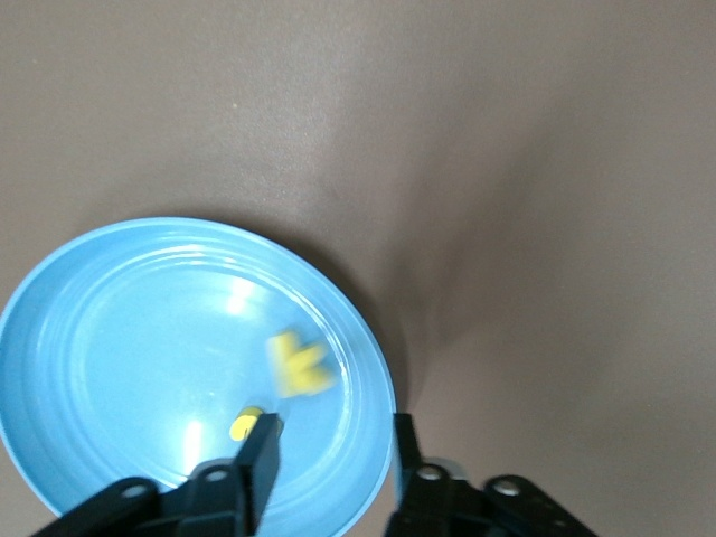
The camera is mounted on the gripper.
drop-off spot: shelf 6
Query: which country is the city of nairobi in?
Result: kenya
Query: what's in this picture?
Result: a round dish with a couple of small yellow things in it sits on a plain grayish-brown surface, with black gripper fingers at the bottom edge.
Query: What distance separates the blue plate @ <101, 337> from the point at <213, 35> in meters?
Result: Around 0.157 metres.
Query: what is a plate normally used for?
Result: serving or holding food
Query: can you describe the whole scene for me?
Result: a shiny light blue dish sits at the lower left on a smooth grayish-brown surface, with a blurry yellow object and a smaller yellow piece over it. two black gripper fingers reach in from the bottom, and soft shadows fall across the otherwise empty surface to the right.
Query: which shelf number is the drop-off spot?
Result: the drop-off spot is shelf 6.
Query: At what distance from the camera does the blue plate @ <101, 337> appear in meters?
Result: The blue plate @ <101, 337> sits about 0.221 metres away.
